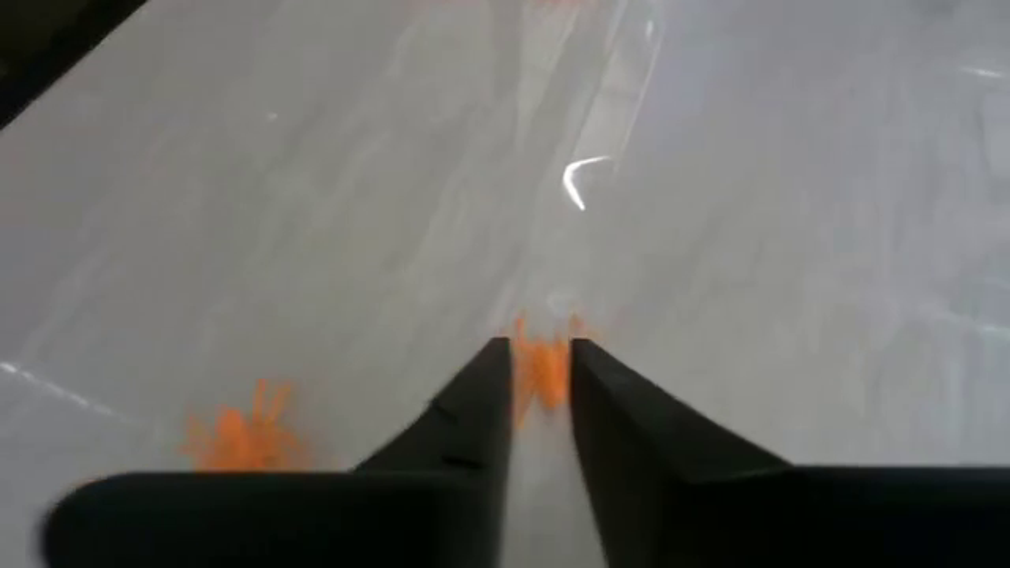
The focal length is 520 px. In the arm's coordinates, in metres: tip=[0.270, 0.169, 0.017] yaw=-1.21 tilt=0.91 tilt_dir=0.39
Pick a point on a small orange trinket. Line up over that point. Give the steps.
Small orange trinket: pixel (542, 371)
Going straight down, the gripper lands at: (546, 406)
Offset right in the picture ~ -0.001 m
Offset up in the picture ~ 0.010 m
Picture right, in the arm's axes = (cos(yaw), sin(yaw)) = (cos(-1.21), sin(-1.21)) = (0.353, -0.936)
Picture up, in the arm's axes = (-sin(yaw), cos(yaw)) = (0.936, 0.353)
Move = offset right * picture right + offset up * picture up = -0.001 * (0.353, -0.936) + 0.010 * (0.936, 0.353) = (0.009, 0.004) m
Goal = tip + move = (0.270, 0.169) + (0.009, 0.004) = (0.279, 0.173) m
Distance to move = sqrt(0.009**2 + 0.004**2) = 0.010 m
Already lined up (within 0.02 m)? 0.010 < 0.02, so yes
